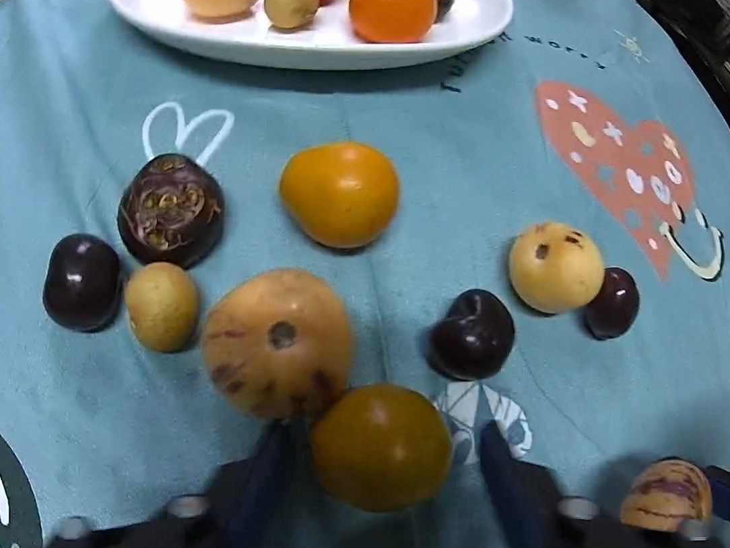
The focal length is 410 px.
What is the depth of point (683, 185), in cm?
23.1
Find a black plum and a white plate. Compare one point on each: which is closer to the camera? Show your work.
Black plum: pixel (470, 345), depth ≈ 13.4 cm
White plate: pixel (467, 25), depth ≈ 20.4 cm
Comparison: 13.4 < 20.4
Answer: black plum
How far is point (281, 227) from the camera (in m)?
0.15
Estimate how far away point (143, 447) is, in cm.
11.4
